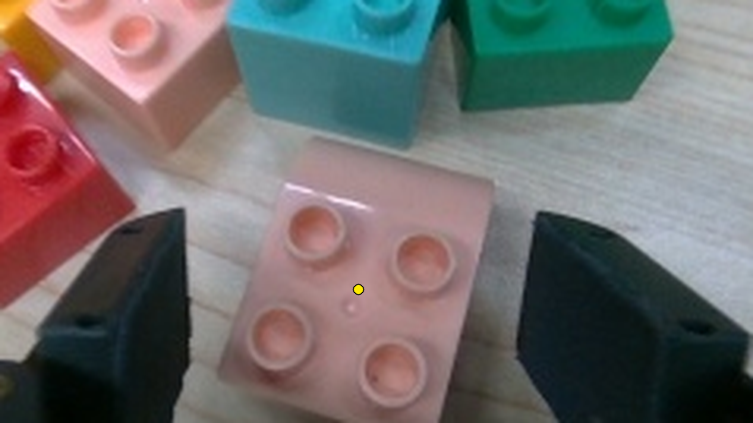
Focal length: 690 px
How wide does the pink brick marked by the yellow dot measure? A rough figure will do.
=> 3 cm
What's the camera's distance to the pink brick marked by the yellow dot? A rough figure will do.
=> 9 cm
